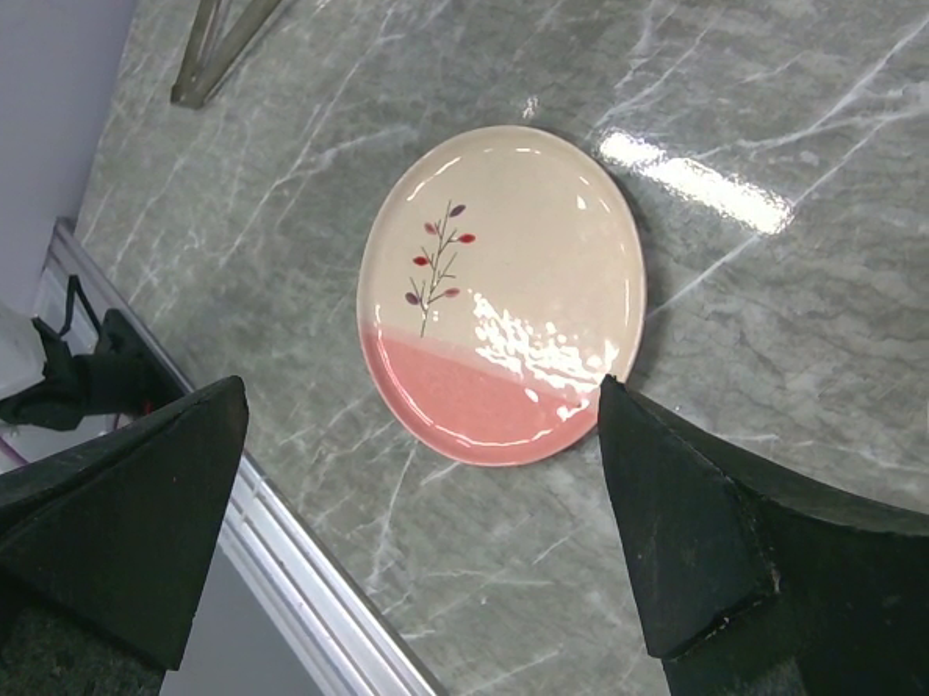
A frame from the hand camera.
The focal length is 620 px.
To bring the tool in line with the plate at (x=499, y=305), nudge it right.
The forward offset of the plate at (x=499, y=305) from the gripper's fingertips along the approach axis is 6.6in.
